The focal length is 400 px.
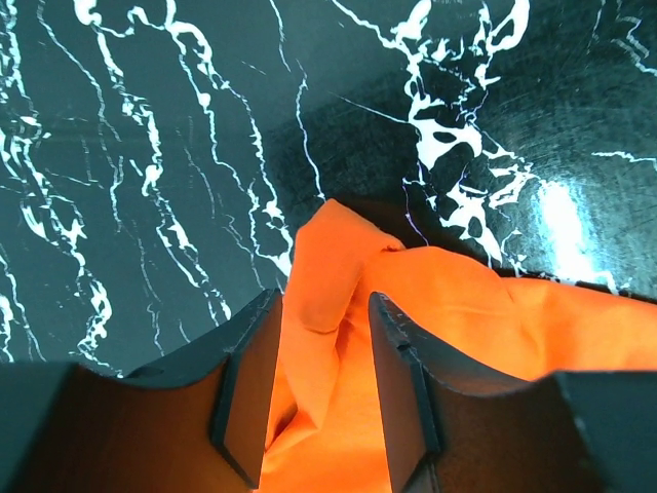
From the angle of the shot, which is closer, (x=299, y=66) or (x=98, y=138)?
(x=299, y=66)

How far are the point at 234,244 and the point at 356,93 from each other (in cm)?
10.5

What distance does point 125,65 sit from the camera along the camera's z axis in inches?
8.81

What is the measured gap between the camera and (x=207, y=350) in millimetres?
89

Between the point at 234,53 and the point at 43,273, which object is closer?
the point at 234,53

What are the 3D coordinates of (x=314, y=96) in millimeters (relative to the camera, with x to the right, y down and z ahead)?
(-7, -74, 192)

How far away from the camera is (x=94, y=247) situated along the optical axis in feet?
0.87

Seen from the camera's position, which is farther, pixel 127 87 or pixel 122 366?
pixel 122 366

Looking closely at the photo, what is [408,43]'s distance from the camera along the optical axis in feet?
0.56

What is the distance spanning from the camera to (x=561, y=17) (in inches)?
5.98

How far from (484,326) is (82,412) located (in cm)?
16.5

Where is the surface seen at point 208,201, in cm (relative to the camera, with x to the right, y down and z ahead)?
(-6.8, -2.7, 22.6)

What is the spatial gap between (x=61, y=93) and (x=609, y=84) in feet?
0.95

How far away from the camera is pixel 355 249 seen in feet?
0.56

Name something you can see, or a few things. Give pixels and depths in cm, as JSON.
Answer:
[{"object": "orange cloth", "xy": [329, 267], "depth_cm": 17.2}]

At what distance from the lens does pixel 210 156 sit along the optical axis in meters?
0.22

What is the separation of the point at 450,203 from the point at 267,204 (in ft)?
0.31

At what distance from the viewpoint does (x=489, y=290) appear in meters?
0.17
